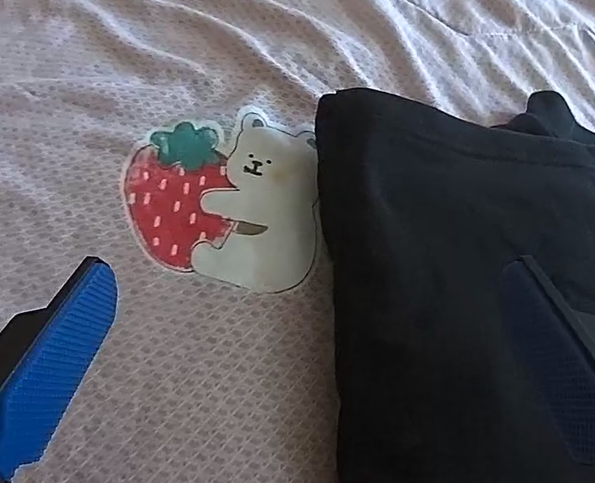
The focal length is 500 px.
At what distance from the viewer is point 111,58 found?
24.0cm

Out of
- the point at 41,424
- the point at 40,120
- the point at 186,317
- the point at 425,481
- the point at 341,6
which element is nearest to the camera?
the point at 41,424

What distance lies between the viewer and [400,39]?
272 millimetres

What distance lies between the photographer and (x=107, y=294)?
4.39 inches

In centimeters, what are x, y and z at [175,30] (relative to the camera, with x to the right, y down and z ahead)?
(-7.0, -11.7, 25.6)

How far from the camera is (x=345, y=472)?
15.6 cm

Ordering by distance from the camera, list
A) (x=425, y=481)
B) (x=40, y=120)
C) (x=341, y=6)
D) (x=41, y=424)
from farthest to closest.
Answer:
(x=341, y=6) > (x=40, y=120) > (x=425, y=481) > (x=41, y=424)

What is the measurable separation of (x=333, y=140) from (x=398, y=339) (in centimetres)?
8.7

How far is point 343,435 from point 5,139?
0.638 feet

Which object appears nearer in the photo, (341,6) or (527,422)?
(527,422)

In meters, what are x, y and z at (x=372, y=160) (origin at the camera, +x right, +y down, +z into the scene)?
(0.031, -0.033, 0.200)

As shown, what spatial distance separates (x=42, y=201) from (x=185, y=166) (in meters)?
0.067

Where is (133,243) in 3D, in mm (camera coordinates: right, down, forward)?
(-67, 2, 197)

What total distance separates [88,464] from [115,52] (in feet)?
0.671

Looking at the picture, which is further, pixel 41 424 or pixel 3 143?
pixel 3 143

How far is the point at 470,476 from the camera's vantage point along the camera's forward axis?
0.152 metres

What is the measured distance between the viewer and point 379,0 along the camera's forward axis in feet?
0.930

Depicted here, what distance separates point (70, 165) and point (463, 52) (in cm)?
24.1

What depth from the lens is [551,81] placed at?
11.70 inches

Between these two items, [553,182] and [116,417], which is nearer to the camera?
[116,417]

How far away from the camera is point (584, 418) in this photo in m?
0.075

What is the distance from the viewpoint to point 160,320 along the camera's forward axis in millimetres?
183

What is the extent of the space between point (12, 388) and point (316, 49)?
0.778 ft
